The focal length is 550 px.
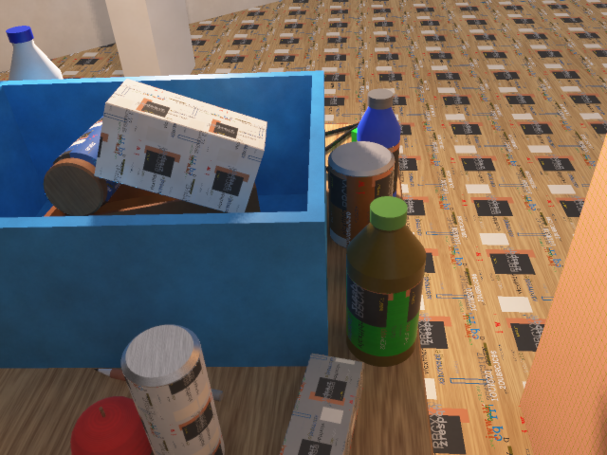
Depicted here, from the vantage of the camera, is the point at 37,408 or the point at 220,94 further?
the point at 220,94

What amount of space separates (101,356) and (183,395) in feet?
0.623

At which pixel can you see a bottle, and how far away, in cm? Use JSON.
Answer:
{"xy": [384, 286], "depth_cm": 45.2}

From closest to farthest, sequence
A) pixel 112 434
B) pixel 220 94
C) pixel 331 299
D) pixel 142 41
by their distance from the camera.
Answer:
1. pixel 112 434
2. pixel 331 299
3. pixel 220 94
4. pixel 142 41

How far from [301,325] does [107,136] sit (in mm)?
233

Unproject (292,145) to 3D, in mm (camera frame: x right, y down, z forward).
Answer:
(-14, -104, 699)

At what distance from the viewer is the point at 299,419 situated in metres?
0.431

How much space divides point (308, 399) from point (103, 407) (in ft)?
0.524

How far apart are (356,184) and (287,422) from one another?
0.831 feet

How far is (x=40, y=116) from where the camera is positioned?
2.243 feet

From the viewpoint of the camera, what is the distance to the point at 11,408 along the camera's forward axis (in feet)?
1.625

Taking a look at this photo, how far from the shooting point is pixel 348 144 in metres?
0.629

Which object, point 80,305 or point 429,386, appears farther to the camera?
point 429,386

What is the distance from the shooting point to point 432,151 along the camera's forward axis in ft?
7.648

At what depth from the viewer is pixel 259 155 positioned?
18.91 inches

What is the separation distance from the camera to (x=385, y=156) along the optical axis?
60.4 cm

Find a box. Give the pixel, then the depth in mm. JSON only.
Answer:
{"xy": [179, 147], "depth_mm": 475}

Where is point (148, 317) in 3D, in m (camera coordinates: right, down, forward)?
(-0.136, 0.079, 0.483)

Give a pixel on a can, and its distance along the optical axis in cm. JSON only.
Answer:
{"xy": [173, 391], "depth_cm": 35.6}

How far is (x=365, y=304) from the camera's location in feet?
1.548
